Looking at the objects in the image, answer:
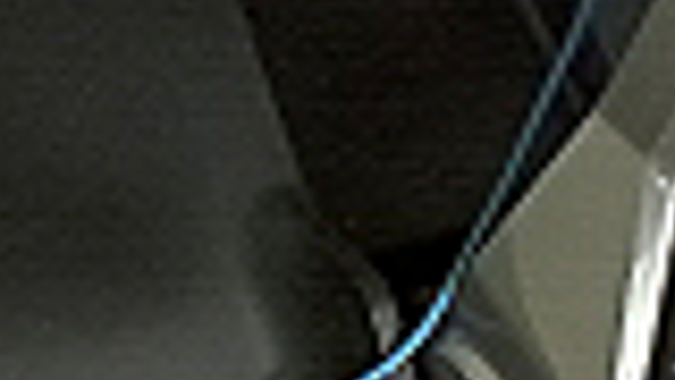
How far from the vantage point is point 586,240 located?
236mm

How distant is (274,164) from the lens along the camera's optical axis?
1.088ft

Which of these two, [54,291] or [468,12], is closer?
[54,291]

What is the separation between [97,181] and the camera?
1.013 feet

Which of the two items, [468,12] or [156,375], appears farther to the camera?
[468,12]

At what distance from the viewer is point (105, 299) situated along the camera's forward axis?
30.0 cm

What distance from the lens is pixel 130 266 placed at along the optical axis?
12.00 inches

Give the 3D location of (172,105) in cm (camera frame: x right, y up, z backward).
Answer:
(-7.0, 3.6, -32.5)

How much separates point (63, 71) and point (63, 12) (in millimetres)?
27

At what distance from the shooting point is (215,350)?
1.000 ft

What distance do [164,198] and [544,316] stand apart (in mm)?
156

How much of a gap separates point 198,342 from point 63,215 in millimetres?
74

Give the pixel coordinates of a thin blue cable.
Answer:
[476,232]

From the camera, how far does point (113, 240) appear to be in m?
0.305

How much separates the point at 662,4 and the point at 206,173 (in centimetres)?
18.8

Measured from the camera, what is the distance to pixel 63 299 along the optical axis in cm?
29.6

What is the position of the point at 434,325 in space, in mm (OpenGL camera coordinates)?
(36, -50, -284)

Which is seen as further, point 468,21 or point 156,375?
point 468,21
